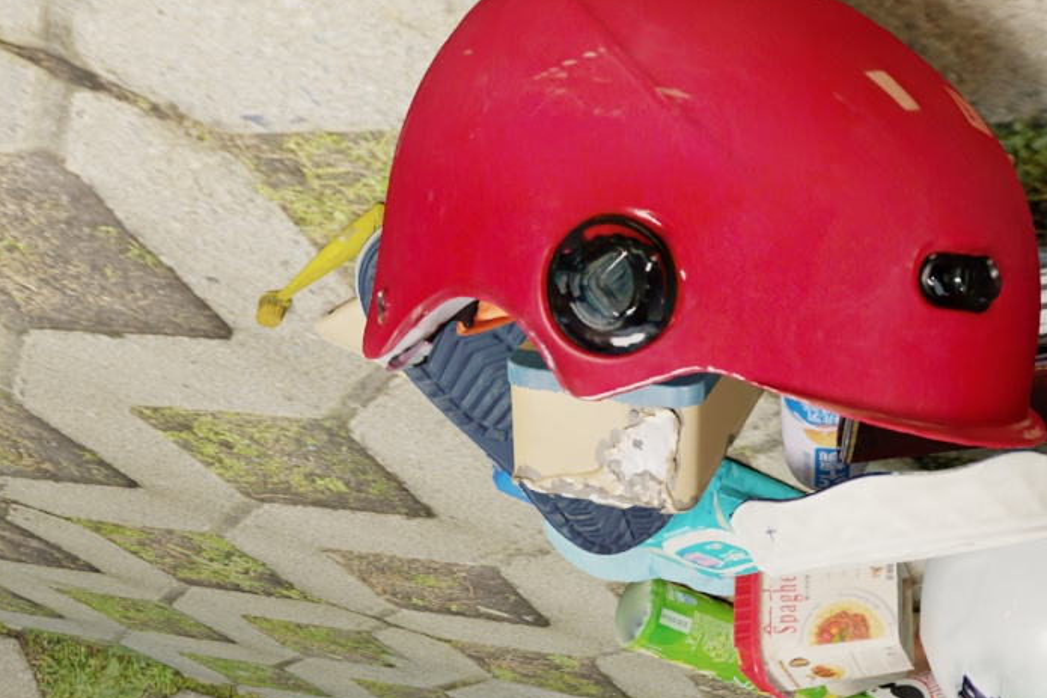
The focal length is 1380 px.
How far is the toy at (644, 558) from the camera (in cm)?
109.9
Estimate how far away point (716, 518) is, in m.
0.955
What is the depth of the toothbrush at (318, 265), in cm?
77.4
